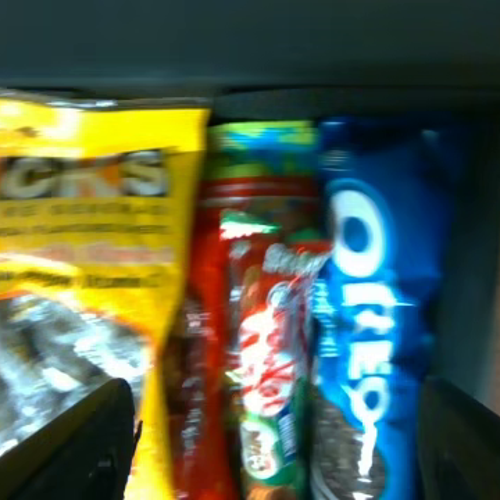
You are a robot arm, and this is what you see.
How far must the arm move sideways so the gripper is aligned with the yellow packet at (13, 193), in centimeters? 7.8 centimeters to the left.
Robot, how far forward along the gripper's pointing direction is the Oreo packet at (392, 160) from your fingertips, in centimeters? ~7.2 centimeters.
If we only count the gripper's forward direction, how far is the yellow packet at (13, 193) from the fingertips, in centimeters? ~5.8 centimeters.
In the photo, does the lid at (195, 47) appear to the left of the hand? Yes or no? Yes.
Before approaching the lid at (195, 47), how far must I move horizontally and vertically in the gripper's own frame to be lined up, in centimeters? 2.1 centimeters to the left and 7.0 centimeters up.
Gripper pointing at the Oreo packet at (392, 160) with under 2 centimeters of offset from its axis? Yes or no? No.
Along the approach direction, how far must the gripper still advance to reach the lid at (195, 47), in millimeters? ~62 millimeters.
